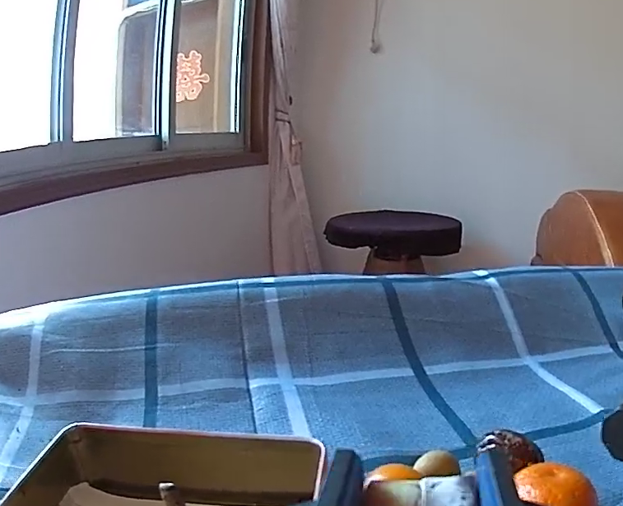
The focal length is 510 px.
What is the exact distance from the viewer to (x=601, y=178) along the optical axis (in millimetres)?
2167

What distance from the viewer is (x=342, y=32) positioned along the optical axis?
2497mm

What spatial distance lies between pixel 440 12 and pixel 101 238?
1.91m

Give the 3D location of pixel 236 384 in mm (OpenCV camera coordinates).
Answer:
(-57, 94, 359)

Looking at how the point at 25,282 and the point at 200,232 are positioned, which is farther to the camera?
the point at 200,232

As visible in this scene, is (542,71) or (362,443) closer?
(362,443)

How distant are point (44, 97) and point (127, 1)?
51.4 cm

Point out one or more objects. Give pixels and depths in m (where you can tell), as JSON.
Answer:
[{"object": "dark fruit", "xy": [515, 447]}, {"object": "small yellow fruit", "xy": [436, 463], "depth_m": 0.243}, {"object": "open tin box", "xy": [186, 442], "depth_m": 0.239}]

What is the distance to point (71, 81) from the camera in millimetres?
1324

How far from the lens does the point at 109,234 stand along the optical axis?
1.49 m

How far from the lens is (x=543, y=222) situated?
6.446ft

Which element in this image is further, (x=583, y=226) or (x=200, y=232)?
(x=200, y=232)

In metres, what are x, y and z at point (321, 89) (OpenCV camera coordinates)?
(0.024, -0.870, 2.584)

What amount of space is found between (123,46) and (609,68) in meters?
2.13

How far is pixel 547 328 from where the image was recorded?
423 millimetres

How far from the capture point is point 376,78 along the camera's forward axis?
8.154 ft

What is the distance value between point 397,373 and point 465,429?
3.23 inches

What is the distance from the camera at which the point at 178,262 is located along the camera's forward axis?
184.7cm
